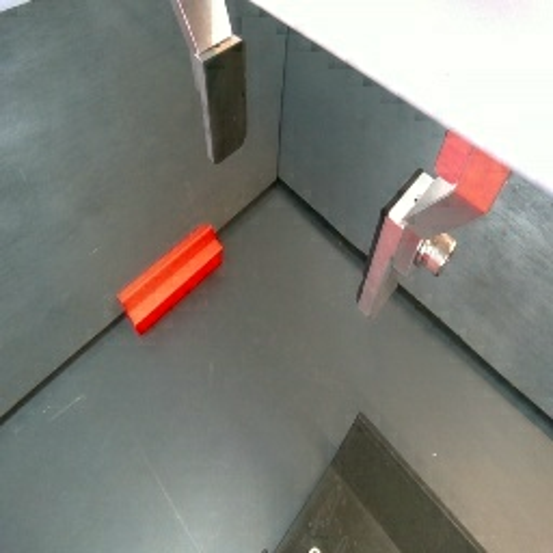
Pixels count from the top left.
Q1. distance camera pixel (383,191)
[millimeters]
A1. The camera is 345 millimeters from pixel (383,191).

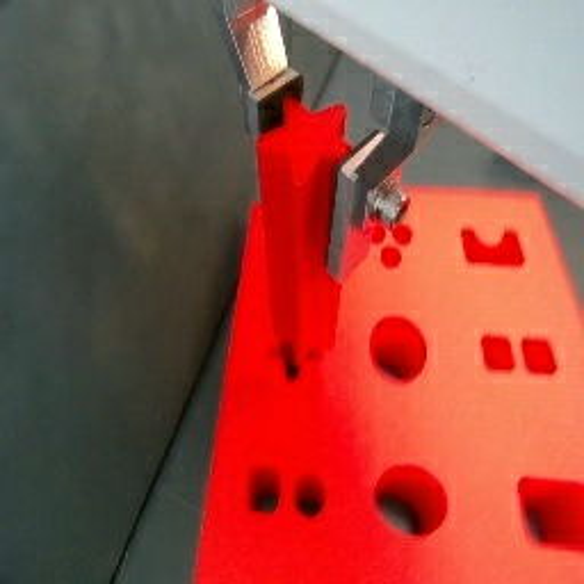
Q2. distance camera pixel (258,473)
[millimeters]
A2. The camera is 202 millimeters from pixel (258,473).

